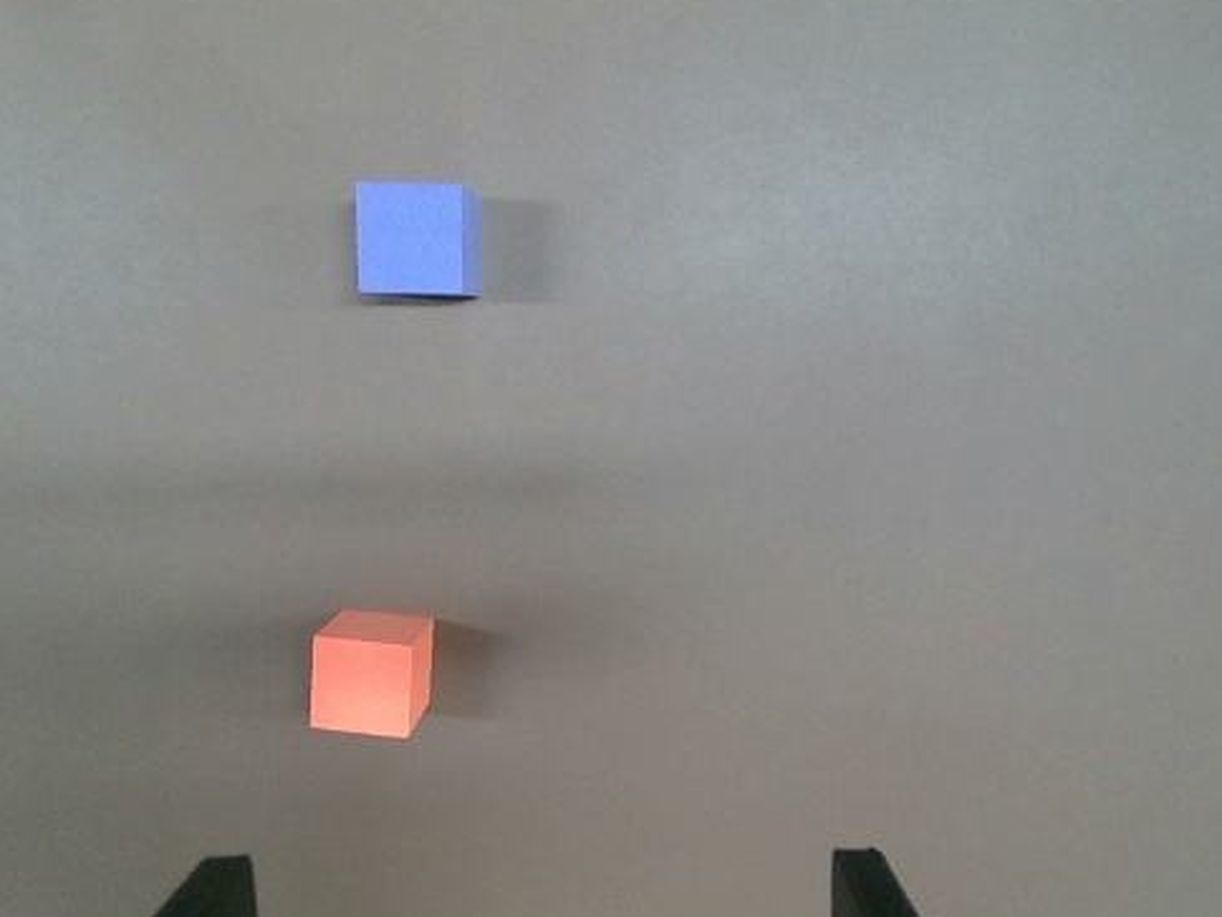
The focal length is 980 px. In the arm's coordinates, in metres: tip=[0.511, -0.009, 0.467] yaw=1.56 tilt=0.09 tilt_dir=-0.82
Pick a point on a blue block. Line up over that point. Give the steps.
Blue block: pixel (415, 228)
Spot straight below the gripper: (634, 473)
Gap right in the picture ~ -0.120 m
Gap up in the picture ~ 0.147 m
Picture right, in the arm's axes = (cos(yaw), sin(yaw)) = (cos(1.56), sin(1.56)) = (0.011, 1.000)
Picture up, in the arm's axes = (-sin(yaw), cos(yaw)) = (-1.000, 0.011)
Move = gap right * picture right + gap up * picture up = -0.120 * (0.011, 1.000) + 0.147 * (-1.000, 0.011) = (-0.148, -0.118) m
Goal = tip + move = (0.511, -0.009) + (-0.148, -0.118) = (0.363, -0.127) m
Distance to move = sqrt((-0.148)**2 + (-0.118)**2) = 0.189 m
Lined up before moving (within 0.02 m)? 0.189 >= 0.02, so no
